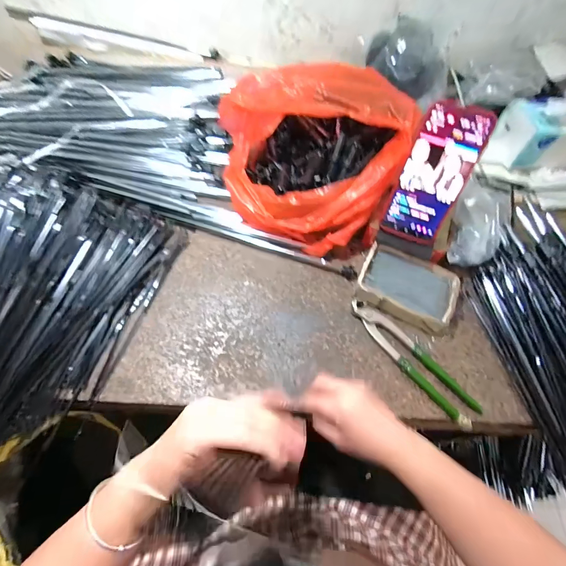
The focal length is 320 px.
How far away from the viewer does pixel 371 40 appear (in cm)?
58.4

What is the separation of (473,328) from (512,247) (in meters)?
0.133

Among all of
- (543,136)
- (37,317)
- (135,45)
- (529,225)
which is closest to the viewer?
(37,317)

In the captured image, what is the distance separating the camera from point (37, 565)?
0.806 feet

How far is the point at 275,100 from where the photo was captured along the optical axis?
1.431ft

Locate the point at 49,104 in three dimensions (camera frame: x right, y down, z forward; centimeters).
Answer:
(-39.6, -30.3, 54.9)

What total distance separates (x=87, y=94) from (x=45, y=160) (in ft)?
0.547

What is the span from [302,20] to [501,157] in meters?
0.449

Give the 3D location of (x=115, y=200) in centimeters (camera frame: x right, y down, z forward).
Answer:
(-25.3, -12.5, 49.1)

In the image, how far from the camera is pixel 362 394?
34.2 centimetres

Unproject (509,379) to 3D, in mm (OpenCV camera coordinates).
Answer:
(298, 128, 427)

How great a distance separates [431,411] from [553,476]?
0.152 m

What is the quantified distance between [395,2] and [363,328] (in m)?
0.580

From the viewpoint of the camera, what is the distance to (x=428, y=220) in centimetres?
43.5

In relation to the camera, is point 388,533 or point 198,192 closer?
point 388,533

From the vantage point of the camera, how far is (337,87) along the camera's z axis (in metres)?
0.467

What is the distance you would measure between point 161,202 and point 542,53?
2.569ft

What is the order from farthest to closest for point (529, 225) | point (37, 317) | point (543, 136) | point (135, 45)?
point (135, 45), point (543, 136), point (529, 225), point (37, 317)

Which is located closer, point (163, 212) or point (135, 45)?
point (163, 212)

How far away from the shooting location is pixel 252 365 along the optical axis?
16.50 inches

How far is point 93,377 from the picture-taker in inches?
15.72

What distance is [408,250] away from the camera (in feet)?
1.536

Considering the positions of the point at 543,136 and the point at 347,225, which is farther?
the point at 543,136
